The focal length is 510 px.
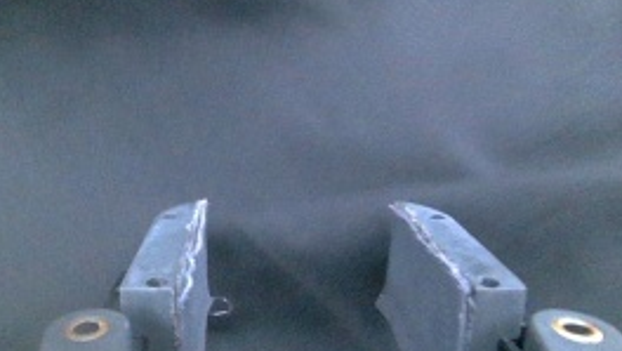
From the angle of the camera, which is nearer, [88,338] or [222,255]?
[88,338]

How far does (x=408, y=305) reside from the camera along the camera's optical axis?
0.319 feet

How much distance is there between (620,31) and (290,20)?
0.389ft

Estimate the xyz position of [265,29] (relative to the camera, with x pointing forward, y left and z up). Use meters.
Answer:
(0.189, 0.017, 0.053)

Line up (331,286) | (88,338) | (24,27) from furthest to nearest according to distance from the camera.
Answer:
(24,27), (331,286), (88,338)

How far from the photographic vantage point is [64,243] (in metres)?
0.134

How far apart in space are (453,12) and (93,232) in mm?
151

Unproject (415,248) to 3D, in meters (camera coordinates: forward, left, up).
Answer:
(0.095, -0.019, -0.013)

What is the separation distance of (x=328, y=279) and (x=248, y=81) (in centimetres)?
7.8

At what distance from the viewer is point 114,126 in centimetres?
16.4

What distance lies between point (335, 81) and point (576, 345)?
5.05 inches

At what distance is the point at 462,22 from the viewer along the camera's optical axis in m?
0.200

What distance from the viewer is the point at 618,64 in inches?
7.52

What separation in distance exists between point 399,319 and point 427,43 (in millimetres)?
118

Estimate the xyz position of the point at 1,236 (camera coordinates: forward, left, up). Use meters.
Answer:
(0.138, 0.090, -0.018)

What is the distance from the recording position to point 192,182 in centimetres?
15.7

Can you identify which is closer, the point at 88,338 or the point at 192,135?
the point at 88,338

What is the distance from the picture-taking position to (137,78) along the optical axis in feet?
0.572

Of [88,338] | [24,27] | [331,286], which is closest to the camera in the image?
[88,338]

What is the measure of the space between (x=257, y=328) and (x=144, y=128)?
0.254 feet

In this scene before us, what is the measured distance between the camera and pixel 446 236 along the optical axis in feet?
0.302

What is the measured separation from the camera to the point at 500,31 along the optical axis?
0.651 feet
